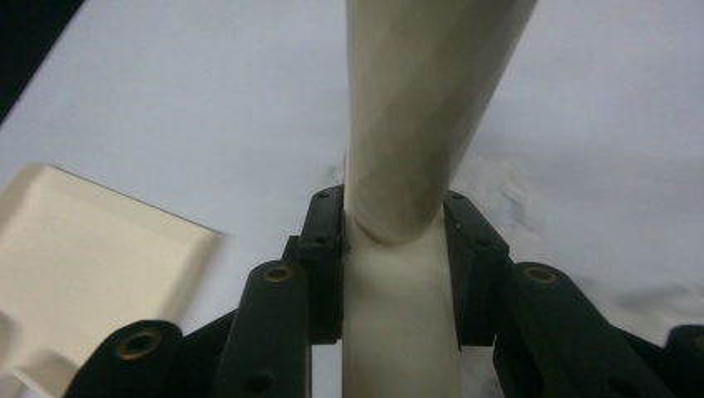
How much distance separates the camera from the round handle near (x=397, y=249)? 88 mm.
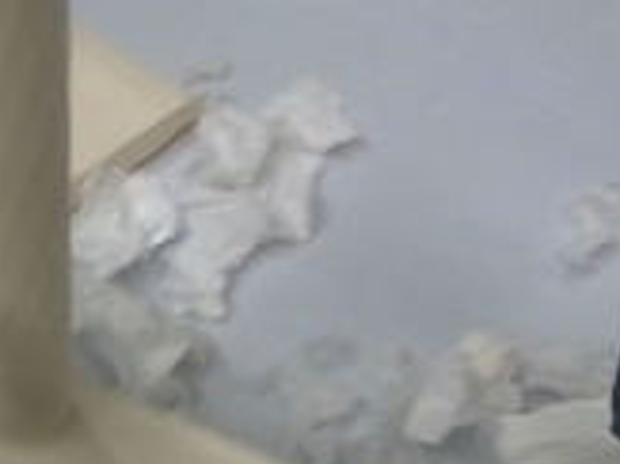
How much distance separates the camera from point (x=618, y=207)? 316 mm.
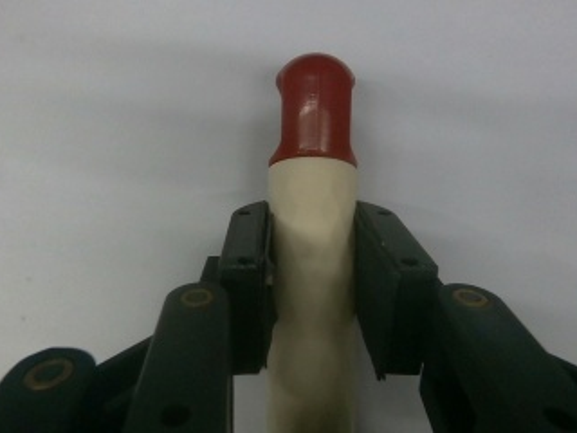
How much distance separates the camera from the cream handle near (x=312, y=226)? 87 mm.
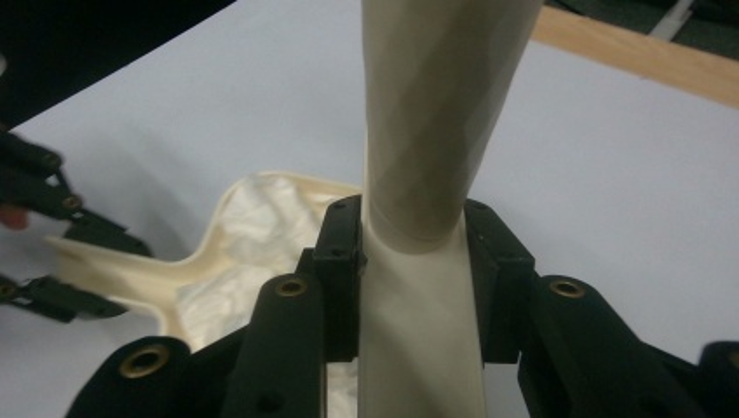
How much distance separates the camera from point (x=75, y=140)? 316 mm.
